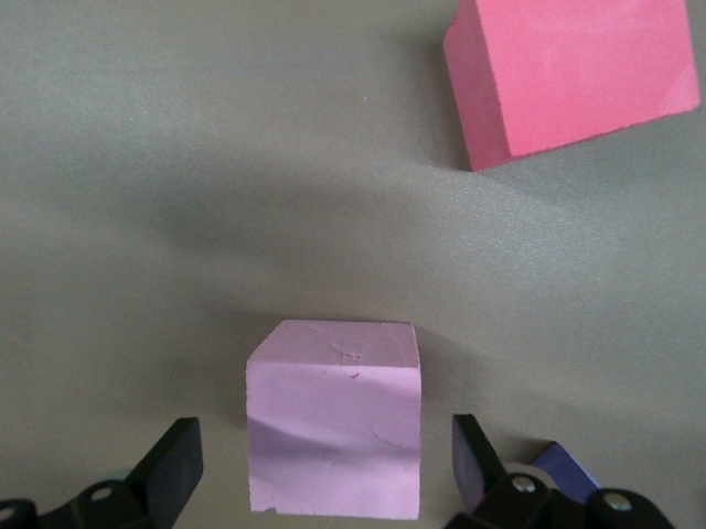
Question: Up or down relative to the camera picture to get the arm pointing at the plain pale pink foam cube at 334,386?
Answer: up

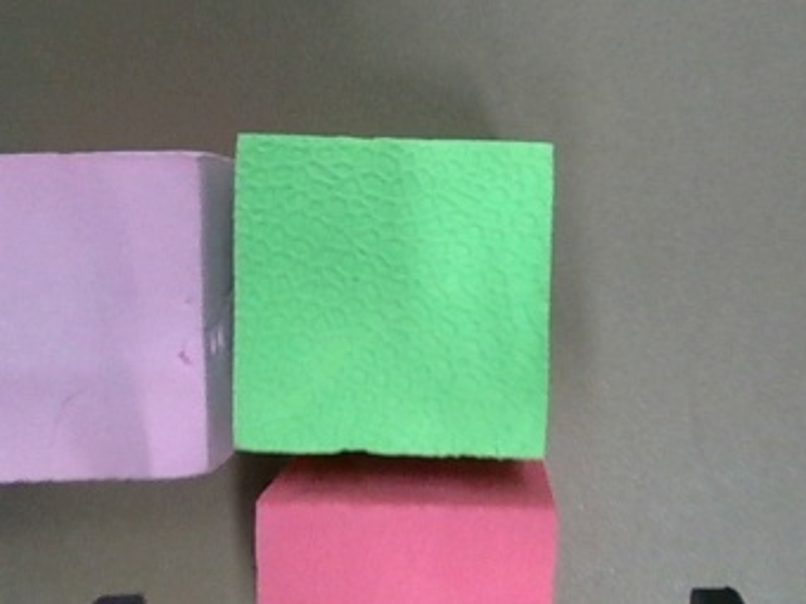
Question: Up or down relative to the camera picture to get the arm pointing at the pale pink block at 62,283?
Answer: up

